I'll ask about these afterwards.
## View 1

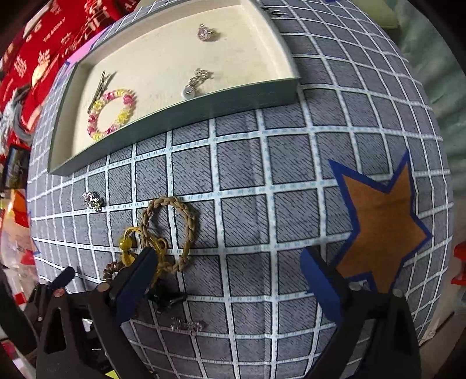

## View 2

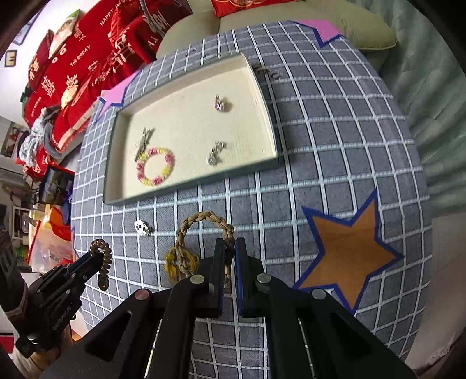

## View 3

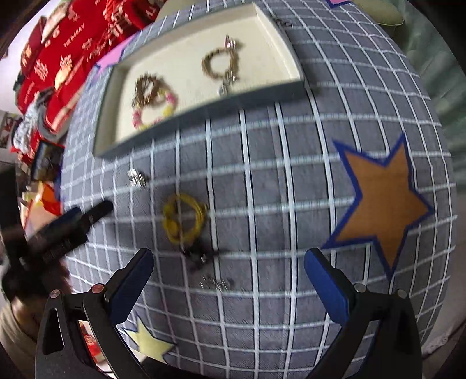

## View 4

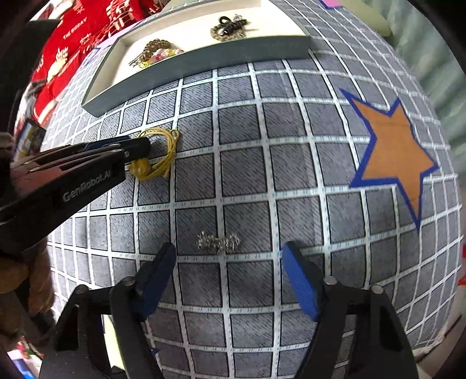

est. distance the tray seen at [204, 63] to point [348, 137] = 16.0cm
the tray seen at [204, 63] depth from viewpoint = 14.8cm
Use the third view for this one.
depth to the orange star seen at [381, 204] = 12.9cm
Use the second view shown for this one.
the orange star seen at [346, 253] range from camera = 16.9cm
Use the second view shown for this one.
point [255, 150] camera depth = 22.3cm
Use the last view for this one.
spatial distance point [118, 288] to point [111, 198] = 12.1cm
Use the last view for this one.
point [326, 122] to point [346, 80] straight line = 7.6cm
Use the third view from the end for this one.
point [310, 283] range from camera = 17.7cm
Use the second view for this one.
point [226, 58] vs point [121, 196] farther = point [121, 196]
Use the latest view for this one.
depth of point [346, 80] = 13.1cm
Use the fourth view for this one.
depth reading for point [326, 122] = 12.9cm
